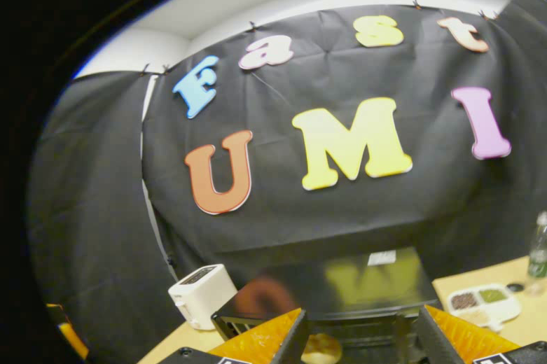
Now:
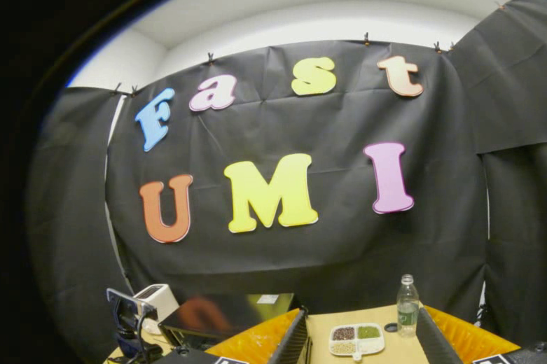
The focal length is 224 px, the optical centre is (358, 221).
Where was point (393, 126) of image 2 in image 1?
[472, 75]
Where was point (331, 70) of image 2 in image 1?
[394, 26]
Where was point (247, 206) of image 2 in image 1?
[325, 156]
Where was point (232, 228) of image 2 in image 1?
[306, 184]
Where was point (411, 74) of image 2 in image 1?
[472, 33]
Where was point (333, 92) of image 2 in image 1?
[402, 43]
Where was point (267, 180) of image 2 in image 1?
[347, 127]
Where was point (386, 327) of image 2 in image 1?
[508, 288]
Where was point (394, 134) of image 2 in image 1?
[475, 82]
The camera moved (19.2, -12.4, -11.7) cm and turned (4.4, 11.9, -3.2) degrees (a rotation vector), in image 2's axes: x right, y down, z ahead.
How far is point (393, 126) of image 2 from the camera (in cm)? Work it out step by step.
In image 1: (472, 75)
Lens distortion: too large to triangulate
Estimated depth ≈ 84.0 cm
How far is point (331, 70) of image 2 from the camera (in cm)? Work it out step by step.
In image 1: (394, 26)
Lens distortion: too large to triangulate
Estimated depth ≈ 79.1 cm
